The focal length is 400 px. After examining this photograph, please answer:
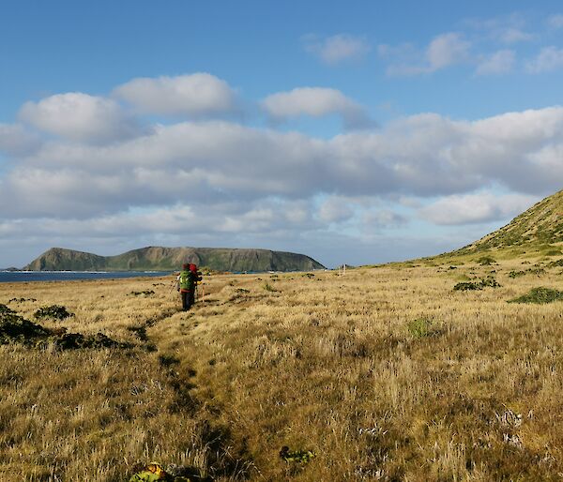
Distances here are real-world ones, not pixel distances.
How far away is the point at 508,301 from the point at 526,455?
1490cm

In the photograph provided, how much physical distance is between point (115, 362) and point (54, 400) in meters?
2.73

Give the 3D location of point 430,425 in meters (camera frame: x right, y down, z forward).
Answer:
(2.39, 2.97, 6.46)

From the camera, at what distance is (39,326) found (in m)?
15.1

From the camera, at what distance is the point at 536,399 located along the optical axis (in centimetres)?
672

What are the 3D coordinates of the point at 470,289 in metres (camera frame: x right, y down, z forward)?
(11.49, 2.94, 24.41)

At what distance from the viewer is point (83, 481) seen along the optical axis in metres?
4.92

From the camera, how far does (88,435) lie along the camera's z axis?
20.2 ft

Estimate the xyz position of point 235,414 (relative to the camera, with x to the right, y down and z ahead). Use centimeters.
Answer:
(-86, 329, 760)

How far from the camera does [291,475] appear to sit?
5555mm

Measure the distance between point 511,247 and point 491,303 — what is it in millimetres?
56148

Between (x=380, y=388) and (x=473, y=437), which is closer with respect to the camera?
(x=473, y=437)

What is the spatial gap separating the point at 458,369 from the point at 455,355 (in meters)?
1.02

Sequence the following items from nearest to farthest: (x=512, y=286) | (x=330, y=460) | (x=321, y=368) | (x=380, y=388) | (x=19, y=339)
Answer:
1. (x=330, y=460)
2. (x=380, y=388)
3. (x=321, y=368)
4. (x=19, y=339)
5. (x=512, y=286)

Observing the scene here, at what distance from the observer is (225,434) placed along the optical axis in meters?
6.95

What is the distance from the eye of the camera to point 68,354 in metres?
10.8

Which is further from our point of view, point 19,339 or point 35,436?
point 19,339

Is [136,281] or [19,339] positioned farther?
[136,281]

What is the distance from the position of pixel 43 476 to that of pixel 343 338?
834 cm

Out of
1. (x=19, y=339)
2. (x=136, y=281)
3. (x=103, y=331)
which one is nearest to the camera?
(x=19, y=339)

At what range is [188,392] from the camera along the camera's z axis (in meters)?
8.93

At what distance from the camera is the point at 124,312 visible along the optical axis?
21.1 m

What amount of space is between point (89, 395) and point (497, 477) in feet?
23.4
